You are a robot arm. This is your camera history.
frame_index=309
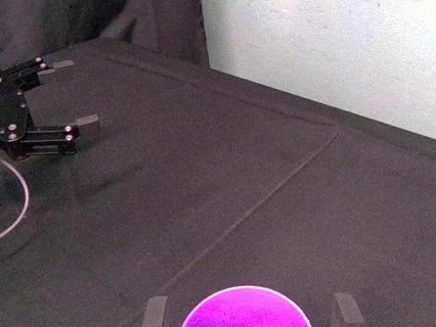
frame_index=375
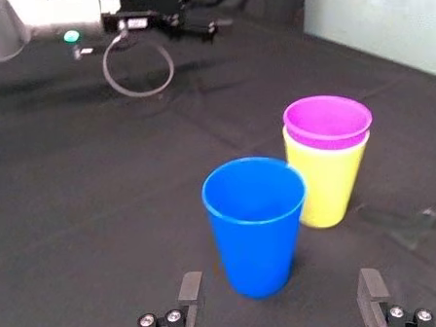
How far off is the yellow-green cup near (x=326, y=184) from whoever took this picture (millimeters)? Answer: 279mm
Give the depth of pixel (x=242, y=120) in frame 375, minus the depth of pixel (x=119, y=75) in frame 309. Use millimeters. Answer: -197mm
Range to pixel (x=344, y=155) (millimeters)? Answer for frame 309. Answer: 436mm
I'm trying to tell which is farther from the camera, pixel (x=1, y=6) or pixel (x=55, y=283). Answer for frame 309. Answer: pixel (x=1, y=6)
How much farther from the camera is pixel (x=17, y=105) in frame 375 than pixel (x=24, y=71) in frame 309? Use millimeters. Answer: 184mm
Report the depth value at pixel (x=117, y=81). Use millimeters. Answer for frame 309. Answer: 655mm
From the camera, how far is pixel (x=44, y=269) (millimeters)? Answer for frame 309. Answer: 354mm
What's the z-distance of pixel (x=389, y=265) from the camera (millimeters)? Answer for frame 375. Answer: 276mm
